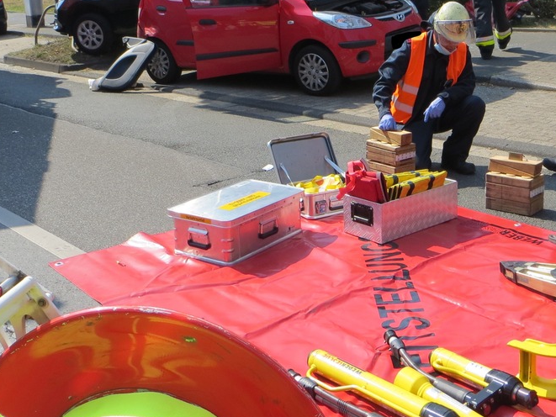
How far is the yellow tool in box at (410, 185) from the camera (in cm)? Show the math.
Endpoints: (382, 185), (445, 179)
Real span ≈ 39.1 cm
Span in pixels = √((445 - 382)² + (185 - 179)²) = 63 px
Focal length ≈ 760 px
Depth = focal length · real span / span in pixels = 760 · 39.1 / 63 = 471.7 cm
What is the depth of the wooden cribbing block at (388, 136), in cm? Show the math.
Endpoints: (369, 134), (412, 139)
Real span ≈ 30.6 cm
Span in pixels = √((412 - 369)² + (139 - 134)²) = 43 px
Depth = focal length · real span / span in pixels = 760 · 30.6 / 43 = 540.8 cm
